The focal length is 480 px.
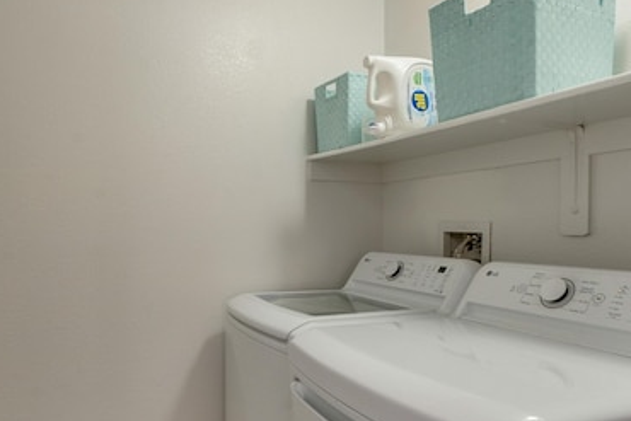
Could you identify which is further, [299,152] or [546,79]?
[299,152]

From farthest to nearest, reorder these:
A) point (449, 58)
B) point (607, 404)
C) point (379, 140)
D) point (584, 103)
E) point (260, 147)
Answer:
point (260, 147), point (379, 140), point (449, 58), point (584, 103), point (607, 404)

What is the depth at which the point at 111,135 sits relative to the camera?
172 cm

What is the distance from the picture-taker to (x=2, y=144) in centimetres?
157

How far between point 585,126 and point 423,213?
0.71 meters

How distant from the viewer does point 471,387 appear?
2.52 ft

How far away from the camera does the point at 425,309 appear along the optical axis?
4.94 ft

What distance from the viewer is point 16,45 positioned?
62.9 inches

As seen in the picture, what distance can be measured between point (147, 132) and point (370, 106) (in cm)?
82

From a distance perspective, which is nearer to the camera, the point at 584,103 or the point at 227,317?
the point at 584,103

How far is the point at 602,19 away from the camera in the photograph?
1.25 meters

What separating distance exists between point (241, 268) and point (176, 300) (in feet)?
0.93

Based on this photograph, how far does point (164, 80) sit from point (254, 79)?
363 millimetres

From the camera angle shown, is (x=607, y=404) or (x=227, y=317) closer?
(x=607, y=404)

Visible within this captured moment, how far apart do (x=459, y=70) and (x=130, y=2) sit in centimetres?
122

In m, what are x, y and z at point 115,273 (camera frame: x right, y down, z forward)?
(-0.74, 0.23, 1.71)

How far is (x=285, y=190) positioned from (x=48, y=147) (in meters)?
0.91

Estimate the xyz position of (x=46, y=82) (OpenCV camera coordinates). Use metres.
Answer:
(-0.94, -0.45, 1.64)

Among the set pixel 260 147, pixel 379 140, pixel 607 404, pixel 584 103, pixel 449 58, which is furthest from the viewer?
pixel 260 147

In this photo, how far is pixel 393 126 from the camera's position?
65.4 inches

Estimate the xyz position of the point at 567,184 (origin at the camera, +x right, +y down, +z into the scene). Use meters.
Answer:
(0.68, -0.07, 1.40)

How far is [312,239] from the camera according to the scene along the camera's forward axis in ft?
6.81

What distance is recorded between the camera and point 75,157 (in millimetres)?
1667
